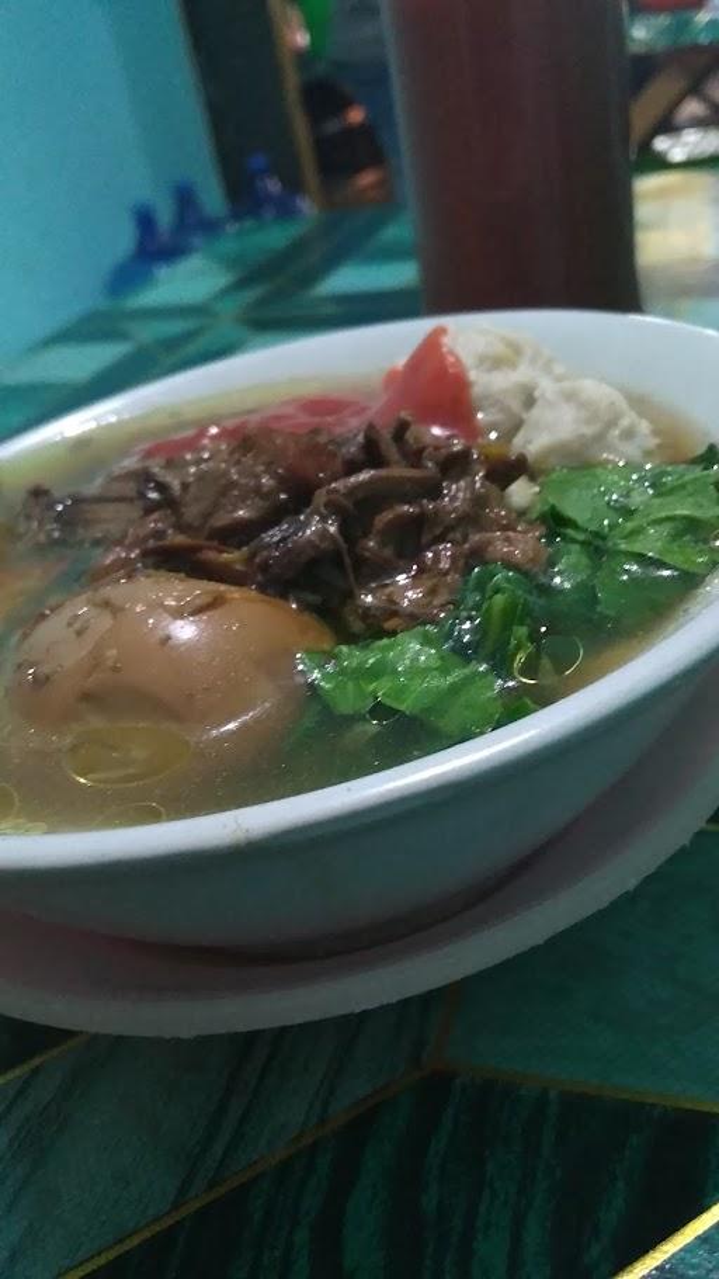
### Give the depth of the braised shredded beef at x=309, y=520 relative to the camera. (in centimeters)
29.8 centimeters

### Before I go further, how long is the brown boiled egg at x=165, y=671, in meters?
0.050 meters

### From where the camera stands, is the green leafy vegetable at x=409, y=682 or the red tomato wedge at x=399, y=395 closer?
the green leafy vegetable

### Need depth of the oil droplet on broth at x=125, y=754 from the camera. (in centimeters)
26.9 centimeters

